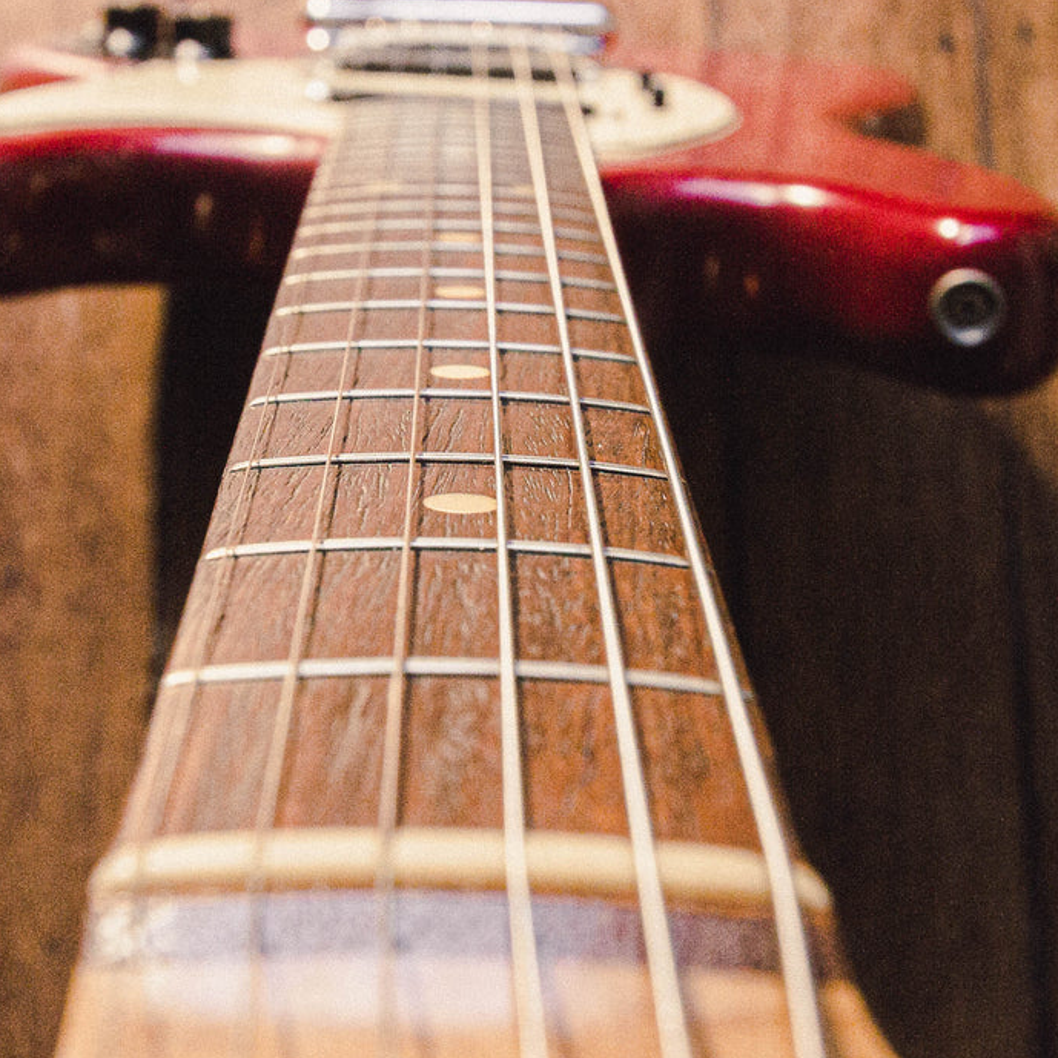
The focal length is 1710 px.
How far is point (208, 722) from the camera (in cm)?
12.6
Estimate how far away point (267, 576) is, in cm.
13.7
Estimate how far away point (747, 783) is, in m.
0.124
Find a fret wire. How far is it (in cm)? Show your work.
Pixel: (429, 670)
Edge pixels: (166, 674), (719, 681)
Size in the image = sqrt((719 - 166)**2 + (681 - 674)**2) = 553 px
Real size ~ 4.2 cm
Distance from the camera = focal length * real size / size in the image = 1710 * 4.2 / 553 = 13.0 cm
